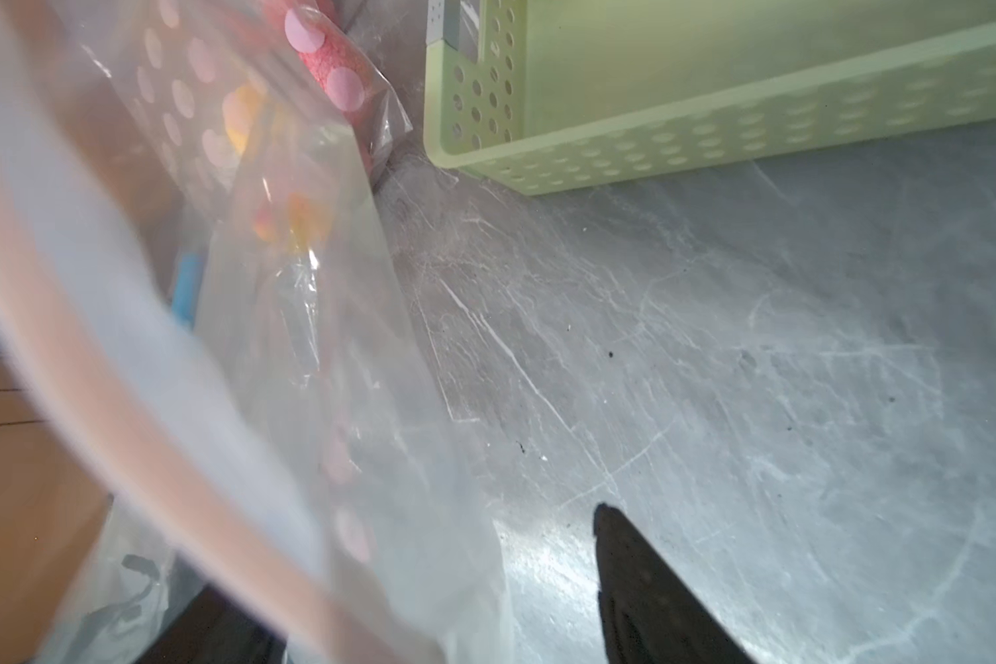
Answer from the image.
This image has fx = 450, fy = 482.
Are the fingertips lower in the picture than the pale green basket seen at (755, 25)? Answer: Yes.
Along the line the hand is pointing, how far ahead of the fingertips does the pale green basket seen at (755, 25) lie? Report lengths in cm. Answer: 17.8 centimetres.
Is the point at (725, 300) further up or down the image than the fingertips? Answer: In the image, the point at (725, 300) appears further up.
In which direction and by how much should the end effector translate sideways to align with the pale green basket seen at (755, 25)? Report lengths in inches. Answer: 5.7 inches to the right, more or less.
